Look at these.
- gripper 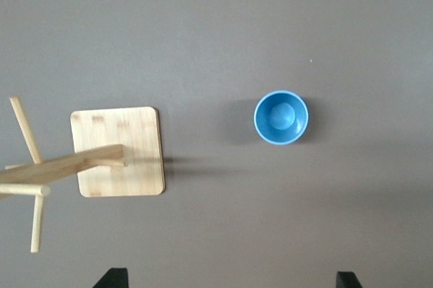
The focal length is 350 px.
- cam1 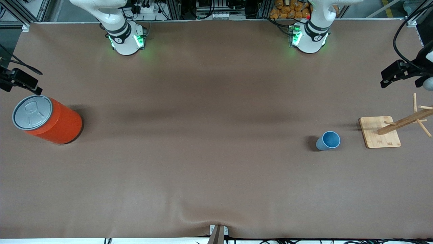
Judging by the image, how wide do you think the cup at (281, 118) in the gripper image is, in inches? 3.4 in
